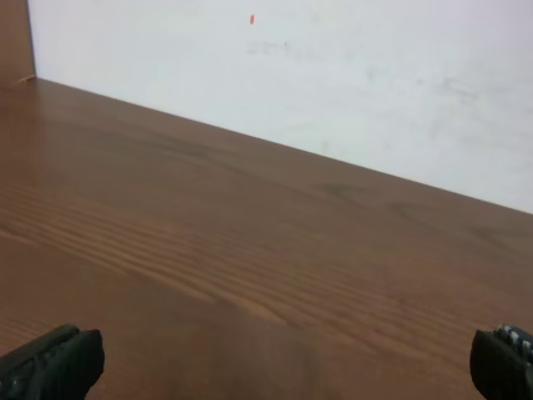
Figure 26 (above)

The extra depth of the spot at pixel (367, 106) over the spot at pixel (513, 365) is 49.3 centimetres.
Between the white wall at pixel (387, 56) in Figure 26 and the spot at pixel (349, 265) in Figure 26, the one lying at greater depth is the white wall at pixel (387, 56) in Figure 26.
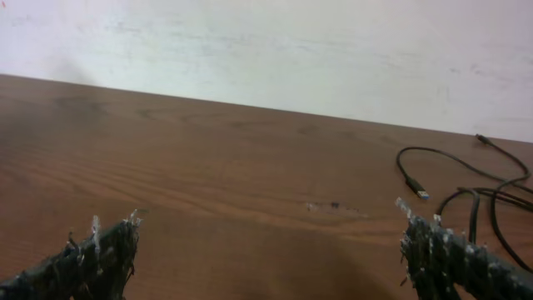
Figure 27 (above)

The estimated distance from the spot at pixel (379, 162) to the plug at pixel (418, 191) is 8.3 centimetres.
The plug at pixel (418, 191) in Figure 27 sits 39.5 centimetres from the camera.
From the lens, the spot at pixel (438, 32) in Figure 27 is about 50.0 centimetres away.
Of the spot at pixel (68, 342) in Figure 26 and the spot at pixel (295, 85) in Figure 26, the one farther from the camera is the spot at pixel (295, 85) in Figure 26.
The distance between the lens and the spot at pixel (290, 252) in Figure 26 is 40.3 centimetres.
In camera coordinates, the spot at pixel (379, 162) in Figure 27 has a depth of 46.4 centimetres.
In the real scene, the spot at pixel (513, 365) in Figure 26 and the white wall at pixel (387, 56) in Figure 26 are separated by 52.2 centimetres, point to point.
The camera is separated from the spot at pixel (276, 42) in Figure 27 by 55.3 centimetres.
